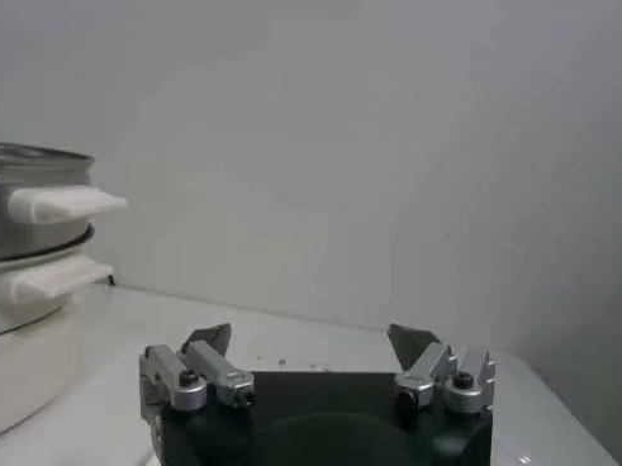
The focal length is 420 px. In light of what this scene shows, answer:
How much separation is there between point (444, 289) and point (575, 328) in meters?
0.189

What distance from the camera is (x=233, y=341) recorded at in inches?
20.85

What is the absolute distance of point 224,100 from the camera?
615 mm

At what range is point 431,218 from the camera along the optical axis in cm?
60.0

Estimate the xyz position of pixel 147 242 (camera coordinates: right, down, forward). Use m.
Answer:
(-0.261, 0.015, 0.658)

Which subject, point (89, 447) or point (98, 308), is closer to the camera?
point (89, 447)

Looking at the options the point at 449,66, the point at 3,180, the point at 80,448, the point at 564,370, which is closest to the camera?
the point at 3,180

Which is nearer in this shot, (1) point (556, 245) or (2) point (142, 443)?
(2) point (142, 443)

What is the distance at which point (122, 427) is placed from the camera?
346mm

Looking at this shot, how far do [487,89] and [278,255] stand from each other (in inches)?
14.36

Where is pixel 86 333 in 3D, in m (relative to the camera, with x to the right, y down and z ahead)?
(-0.273, 0.122, 0.495)

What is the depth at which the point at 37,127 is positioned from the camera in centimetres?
65.0

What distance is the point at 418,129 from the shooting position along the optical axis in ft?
1.903

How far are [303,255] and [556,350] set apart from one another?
1.271ft

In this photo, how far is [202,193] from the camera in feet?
2.088

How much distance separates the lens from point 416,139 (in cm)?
58.3

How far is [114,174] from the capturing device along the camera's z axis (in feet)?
2.131

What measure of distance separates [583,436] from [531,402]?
0.193 feet

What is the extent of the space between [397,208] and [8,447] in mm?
502

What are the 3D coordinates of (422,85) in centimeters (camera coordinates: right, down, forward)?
(14.8, -19.7, 56.8)

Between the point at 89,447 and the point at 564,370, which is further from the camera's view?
the point at 564,370

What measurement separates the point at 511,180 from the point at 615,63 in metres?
0.179

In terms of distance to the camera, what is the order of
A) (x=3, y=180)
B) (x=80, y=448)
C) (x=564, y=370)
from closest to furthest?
(x=3, y=180) < (x=80, y=448) < (x=564, y=370)
